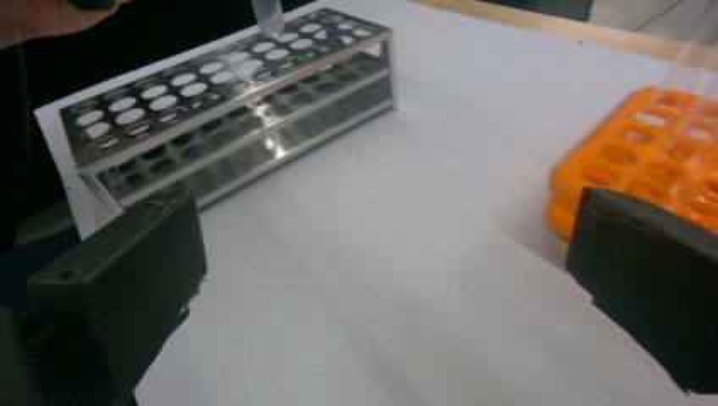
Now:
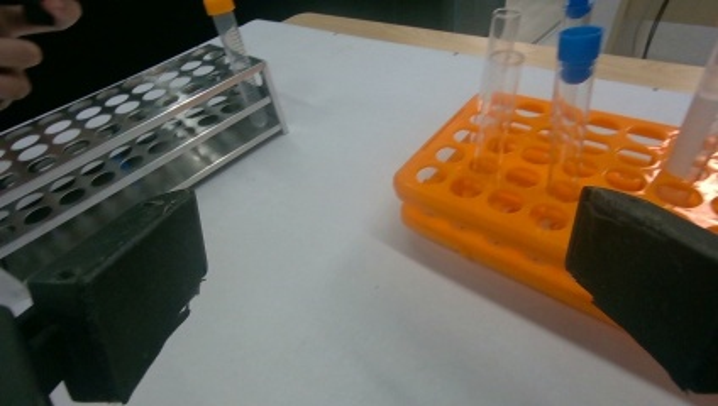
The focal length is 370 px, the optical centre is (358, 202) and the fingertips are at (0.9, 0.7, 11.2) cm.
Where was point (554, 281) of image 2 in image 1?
out of view
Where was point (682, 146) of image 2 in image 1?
out of view
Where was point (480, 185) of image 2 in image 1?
[664, 193]
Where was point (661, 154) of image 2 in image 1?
out of view
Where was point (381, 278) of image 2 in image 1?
[517, 278]
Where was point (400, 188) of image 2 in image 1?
[556, 182]
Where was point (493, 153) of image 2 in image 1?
[675, 159]
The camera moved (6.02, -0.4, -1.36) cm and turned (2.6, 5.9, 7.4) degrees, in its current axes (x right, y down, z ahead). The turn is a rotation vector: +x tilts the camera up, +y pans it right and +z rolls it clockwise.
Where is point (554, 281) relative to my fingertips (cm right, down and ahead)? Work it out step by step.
Same point in image 1: out of view, so can't triangulate
Depth: about 18.3 cm
Right of the camera = (x - centre x) * depth / focal length = (554 - 358) * 18.3 / 370 = 9.7 cm
Down from the camera = (y - centre y) * depth / focal length = (281 - 202) * 18.3 / 370 = 3.9 cm
Offset = (right, down, depth) - fingertips = (9.7, 3.9, 18.3) - (0.9, 0.7, 11.2) = (8.8, 3.2, 7.1) cm
Between the fingers? no
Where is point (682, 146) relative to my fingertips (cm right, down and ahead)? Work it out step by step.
Same point in image 1: out of view, so can't triangulate
Depth: about 18.1 cm
Right of the camera: about 16.0 cm
Down from the camera: about -2.8 cm
Offset = (right, down, depth) - fingertips = (16.0, -2.8, 18.1) - (0.9, 0.7, 11.2) = (15.1, -3.5, 6.9) cm
Between the fingers? no
